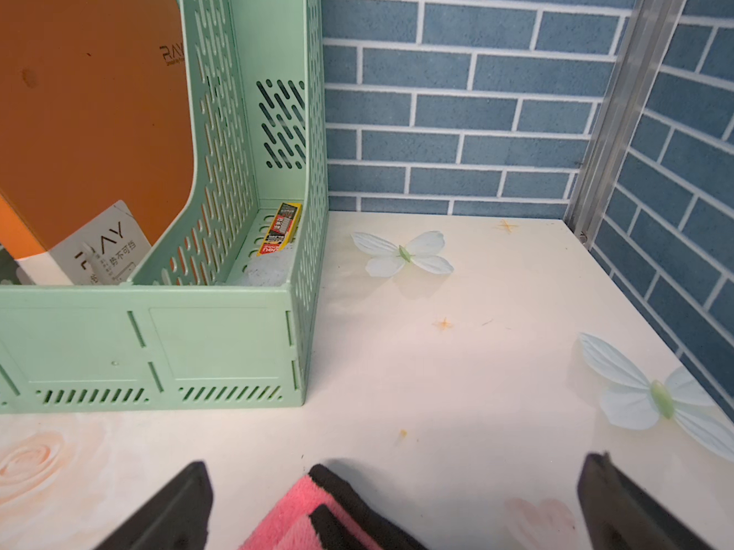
Q1. How far left or right should I steer the arm to line up with the white label @ (98,255)?
a) right 16.8 cm
b) left 16.8 cm
A1. b

Q2. If the end effector travels 20 cm straight along where it's pointed, does it stop short of the white label @ (98,255)?
a) No
b) Yes
A2. a

